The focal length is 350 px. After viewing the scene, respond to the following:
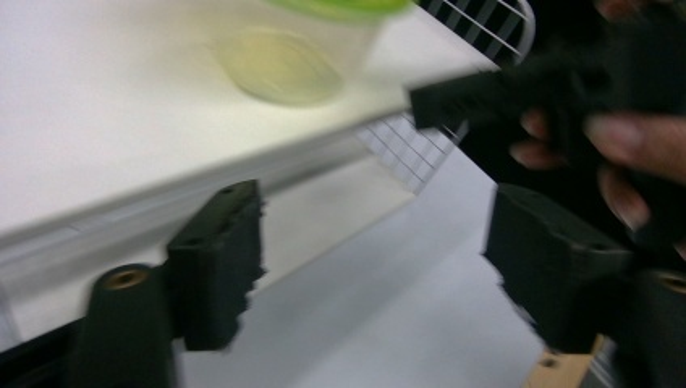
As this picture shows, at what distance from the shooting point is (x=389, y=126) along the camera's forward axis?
0.55 meters

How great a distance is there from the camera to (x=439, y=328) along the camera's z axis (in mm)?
362

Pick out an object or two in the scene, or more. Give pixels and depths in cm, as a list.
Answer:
- pale table (389,316): 35.1 cm

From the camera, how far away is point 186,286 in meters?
0.07

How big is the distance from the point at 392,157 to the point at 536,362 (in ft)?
0.99

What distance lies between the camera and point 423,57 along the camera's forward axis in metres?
0.28

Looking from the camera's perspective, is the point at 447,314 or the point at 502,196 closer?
the point at 502,196

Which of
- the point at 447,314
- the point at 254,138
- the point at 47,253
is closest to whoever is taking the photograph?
the point at 254,138

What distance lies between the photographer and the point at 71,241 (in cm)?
28.4

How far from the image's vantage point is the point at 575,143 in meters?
0.17

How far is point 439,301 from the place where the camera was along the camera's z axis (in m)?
0.38

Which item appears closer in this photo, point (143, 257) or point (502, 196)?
point (502, 196)

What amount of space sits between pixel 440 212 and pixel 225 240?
428 millimetres

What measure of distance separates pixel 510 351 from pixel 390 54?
32.6 cm

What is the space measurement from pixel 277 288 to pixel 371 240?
0.12 meters

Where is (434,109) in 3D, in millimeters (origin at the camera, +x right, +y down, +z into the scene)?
(43, -40, 165)

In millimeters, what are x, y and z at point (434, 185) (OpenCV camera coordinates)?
(130, -13, 502)

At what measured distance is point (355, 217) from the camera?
0.40m
